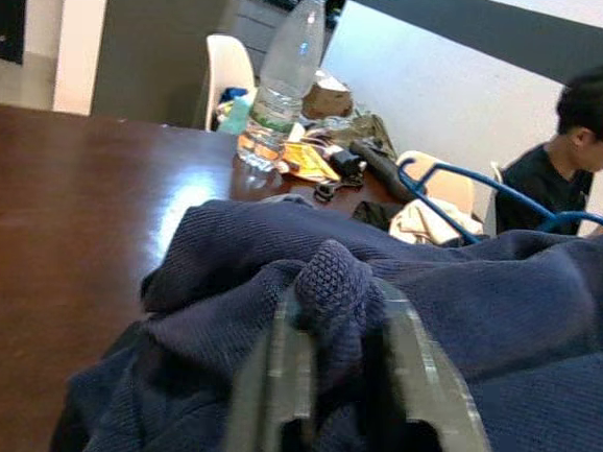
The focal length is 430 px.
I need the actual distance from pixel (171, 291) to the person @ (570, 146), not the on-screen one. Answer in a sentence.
That's roughly 1138mm.
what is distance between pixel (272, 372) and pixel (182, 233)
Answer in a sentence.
That's roughly 60mm.
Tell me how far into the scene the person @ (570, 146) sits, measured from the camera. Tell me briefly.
Somewhere near 1010mm.
